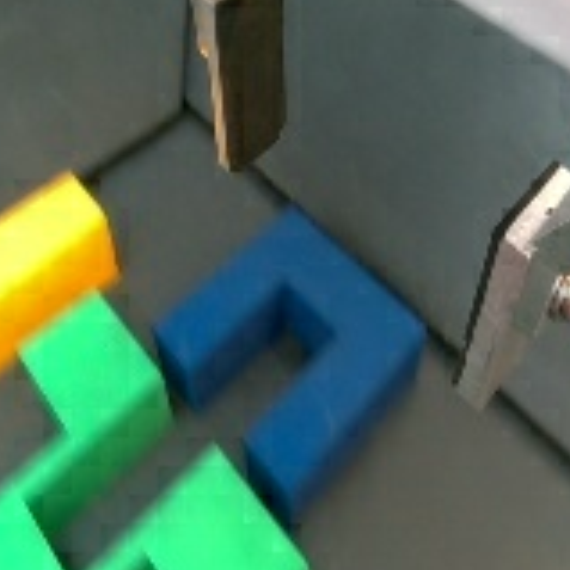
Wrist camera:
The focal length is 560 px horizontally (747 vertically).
Relative to the camera, the spot at <59, 435> sits at a depth of 29.0 centimetres.
Checking the spot at <528, 245> against the spot at <331, 177>, the farther from the camera turns out to be the spot at <331, 177>.
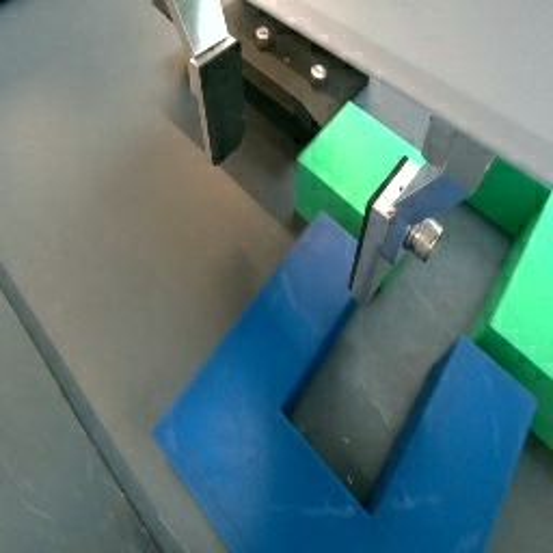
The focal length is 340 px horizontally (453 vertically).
Relative to the camera, the spot at <184, 392> sits at a depth of 12.3 centimetres.
Checking the spot at <18, 96> against the spot at <109, 443>, the farther from the camera turns out to be the spot at <18, 96>.
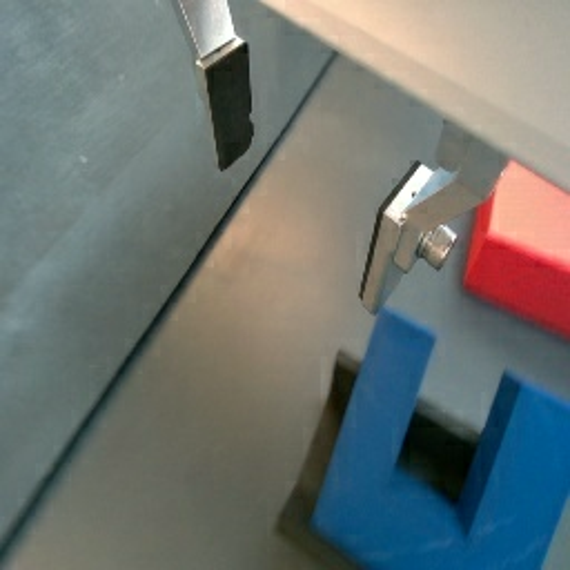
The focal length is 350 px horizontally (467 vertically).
Relative to the camera, the spot at <136, 177> sits at a depth of 29.1 centimetres.
Checking the spot at <551, 437> against the spot at <183, 372>, the farther from the camera turns out to be the spot at <183, 372>.
